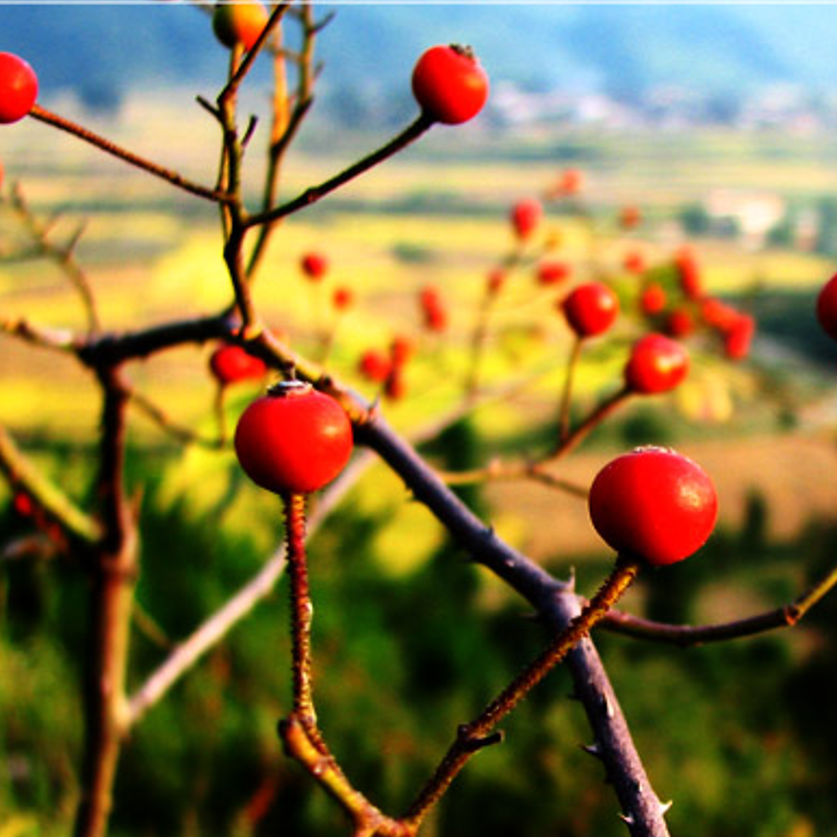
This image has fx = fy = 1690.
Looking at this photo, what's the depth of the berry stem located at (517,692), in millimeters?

about 93 mm

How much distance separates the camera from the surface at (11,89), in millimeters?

about 128 mm

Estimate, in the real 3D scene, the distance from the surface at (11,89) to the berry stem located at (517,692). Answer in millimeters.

about 70 mm

